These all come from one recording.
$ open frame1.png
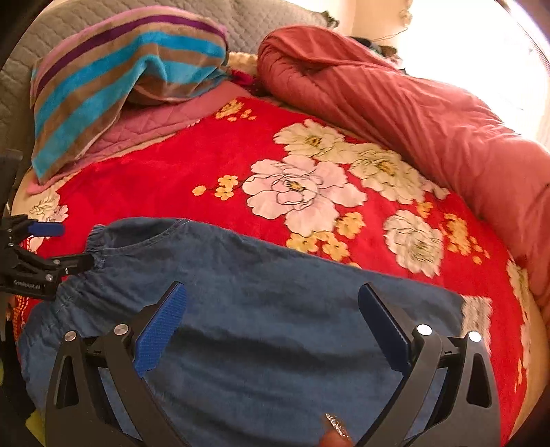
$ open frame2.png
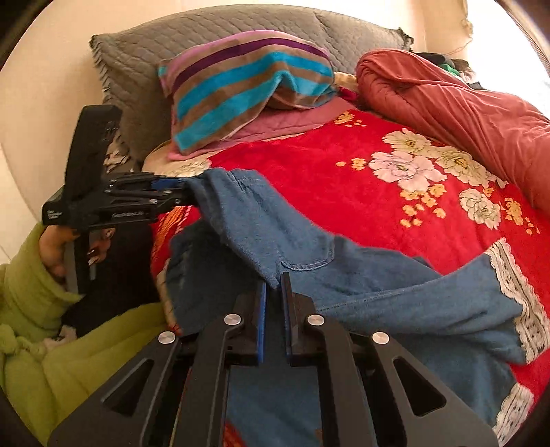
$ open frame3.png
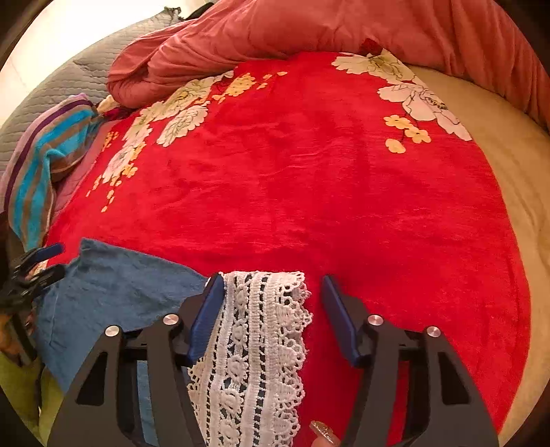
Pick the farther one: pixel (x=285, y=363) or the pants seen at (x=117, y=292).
The pants seen at (x=117, y=292)
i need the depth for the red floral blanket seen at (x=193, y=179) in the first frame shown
27.8 cm
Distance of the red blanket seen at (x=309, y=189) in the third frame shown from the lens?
15.1 cm
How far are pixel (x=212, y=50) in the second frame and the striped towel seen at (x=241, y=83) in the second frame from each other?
17.2 cm
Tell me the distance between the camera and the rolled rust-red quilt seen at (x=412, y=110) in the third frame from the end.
32.8 cm
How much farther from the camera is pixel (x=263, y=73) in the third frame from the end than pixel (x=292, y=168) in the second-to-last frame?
12.1 cm
